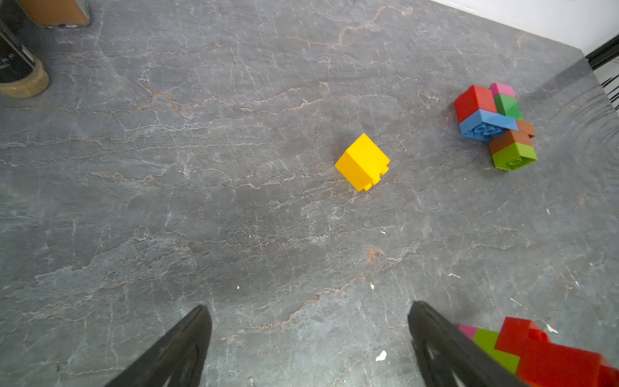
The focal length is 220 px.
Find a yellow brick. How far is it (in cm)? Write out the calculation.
Position in the image: (362, 163)
Edges: (348, 148), (379, 181)
Size in pixels = sqrt((379 - 348)^2 + (181 - 148)^2) = 45 px
Physical size: about 4.3 cm
Distance = focal length * physical size / size in pixels = 220 * 4.3 / 45 = 21.0 cm
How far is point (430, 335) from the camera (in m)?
0.08
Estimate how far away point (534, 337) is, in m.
0.17
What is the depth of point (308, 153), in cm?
23.5
